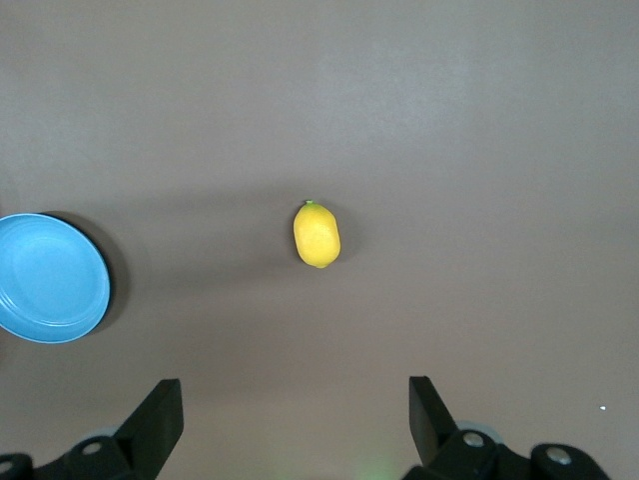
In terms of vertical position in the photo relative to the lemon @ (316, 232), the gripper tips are further down.
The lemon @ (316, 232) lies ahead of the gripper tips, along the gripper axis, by 34.3 centimetres.
